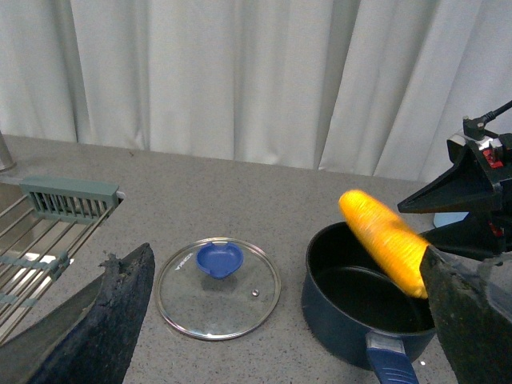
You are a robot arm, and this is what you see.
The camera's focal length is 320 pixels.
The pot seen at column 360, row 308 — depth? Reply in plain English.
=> Estimated at 41.7 centimetres.
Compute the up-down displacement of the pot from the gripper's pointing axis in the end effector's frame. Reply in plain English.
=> Roughly 26.8 centimetres down.
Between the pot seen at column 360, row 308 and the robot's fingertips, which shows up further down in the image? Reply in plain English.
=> In the image, the pot seen at column 360, row 308 appears further down.
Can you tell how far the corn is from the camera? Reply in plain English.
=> It's roughly 26.2 centimetres from the lens.
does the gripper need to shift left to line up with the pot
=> no
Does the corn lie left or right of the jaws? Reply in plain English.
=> The answer is right.
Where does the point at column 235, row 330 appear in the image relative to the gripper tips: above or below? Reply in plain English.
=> In the image, the point at column 235, row 330 is below the gripper tips.
